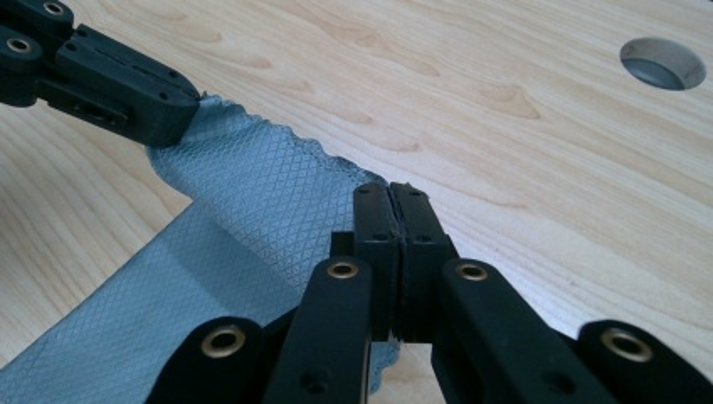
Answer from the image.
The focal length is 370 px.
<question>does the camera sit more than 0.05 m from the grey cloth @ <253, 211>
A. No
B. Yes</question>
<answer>B</answer>
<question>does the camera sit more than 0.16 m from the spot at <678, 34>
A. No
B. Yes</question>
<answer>B</answer>
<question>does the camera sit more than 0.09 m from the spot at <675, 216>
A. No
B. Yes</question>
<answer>B</answer>
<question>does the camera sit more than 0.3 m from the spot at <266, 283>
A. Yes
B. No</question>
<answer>B</answer>
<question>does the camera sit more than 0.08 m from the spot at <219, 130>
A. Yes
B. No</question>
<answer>A</answer>
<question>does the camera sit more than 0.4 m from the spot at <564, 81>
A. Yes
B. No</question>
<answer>B</answer>
